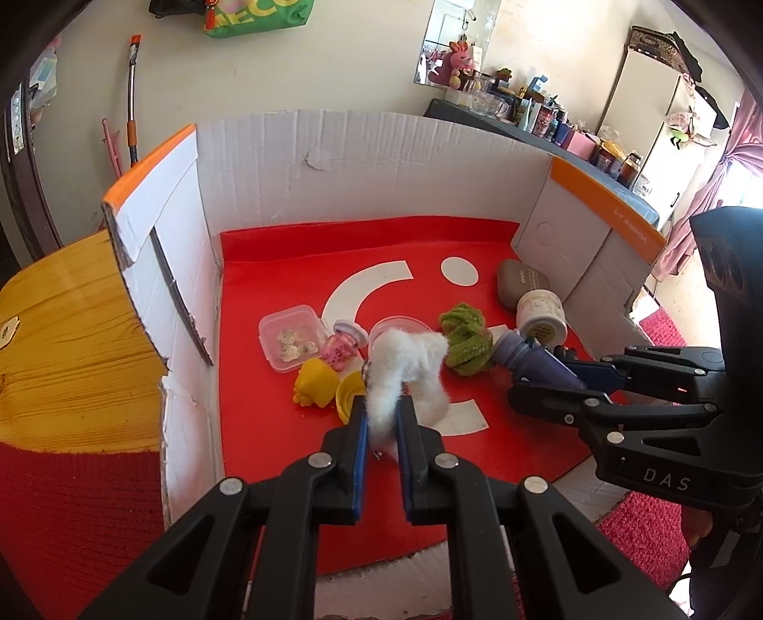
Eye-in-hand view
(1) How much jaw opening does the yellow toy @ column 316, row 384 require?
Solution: Roughly 2.0 cm
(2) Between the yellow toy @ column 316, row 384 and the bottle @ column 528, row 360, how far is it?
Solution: Roughly 11.0 cm
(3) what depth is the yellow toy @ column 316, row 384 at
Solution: Roughly 13.2 cm
